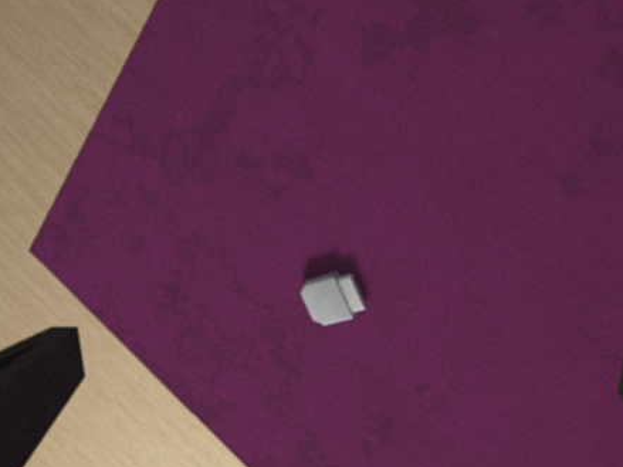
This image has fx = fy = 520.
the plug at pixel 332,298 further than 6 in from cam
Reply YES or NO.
YES

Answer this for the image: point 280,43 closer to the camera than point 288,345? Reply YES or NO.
YES

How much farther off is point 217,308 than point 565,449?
Approximately 2.7 in.

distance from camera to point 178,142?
Roughly 12.6 in from the viewpoint.

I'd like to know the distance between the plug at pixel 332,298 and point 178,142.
Approximately 5.2 in.

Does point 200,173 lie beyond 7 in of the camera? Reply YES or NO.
YES

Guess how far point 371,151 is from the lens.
The depth is 10.7 in.

